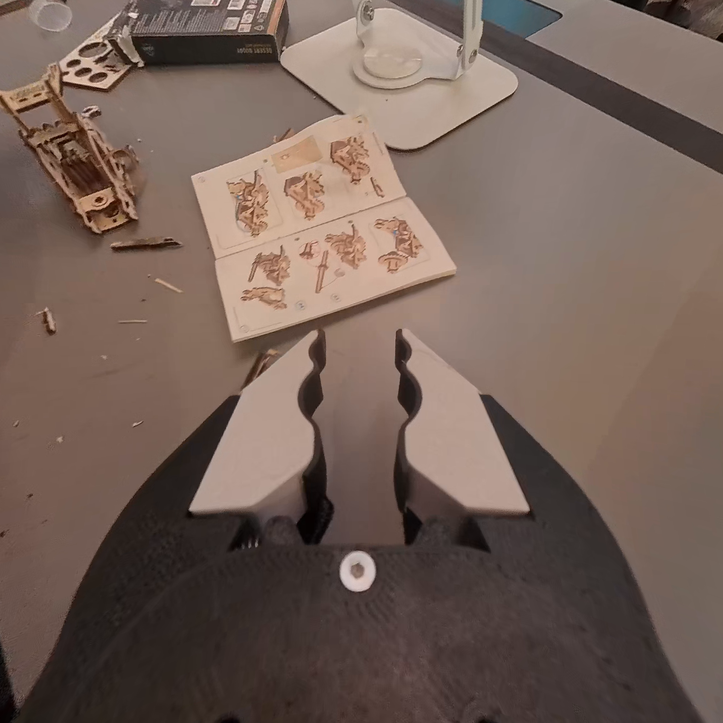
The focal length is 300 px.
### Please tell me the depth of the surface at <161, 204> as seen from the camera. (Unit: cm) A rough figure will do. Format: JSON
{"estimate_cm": 27}

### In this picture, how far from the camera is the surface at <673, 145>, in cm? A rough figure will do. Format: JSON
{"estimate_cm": 27}

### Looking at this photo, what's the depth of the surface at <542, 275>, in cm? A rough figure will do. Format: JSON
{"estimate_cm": 22}

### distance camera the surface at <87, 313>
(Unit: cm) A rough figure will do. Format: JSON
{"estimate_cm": 23}

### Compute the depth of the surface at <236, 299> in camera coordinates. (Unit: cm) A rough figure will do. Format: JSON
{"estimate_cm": 22}

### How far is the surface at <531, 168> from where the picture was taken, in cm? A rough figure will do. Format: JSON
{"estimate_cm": 26}

